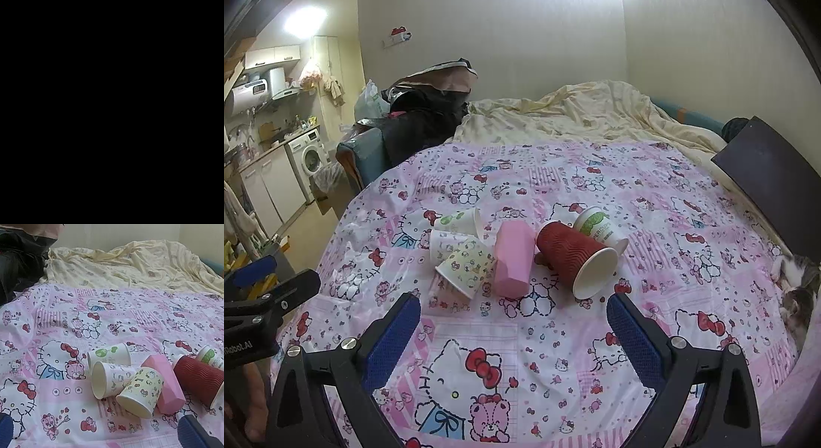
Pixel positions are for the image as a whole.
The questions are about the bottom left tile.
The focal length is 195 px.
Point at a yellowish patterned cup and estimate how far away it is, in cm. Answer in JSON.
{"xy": [142, 392], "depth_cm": 29.8}
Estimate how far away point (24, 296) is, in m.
0.569
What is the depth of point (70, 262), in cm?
127.2
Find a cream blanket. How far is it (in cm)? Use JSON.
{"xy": [141, 265], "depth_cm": 128.6}
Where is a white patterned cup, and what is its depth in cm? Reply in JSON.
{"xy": [109, 378], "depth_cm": 33.4}
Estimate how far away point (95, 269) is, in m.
1.183
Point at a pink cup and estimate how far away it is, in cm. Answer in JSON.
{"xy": [170, 390], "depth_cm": 33.3}
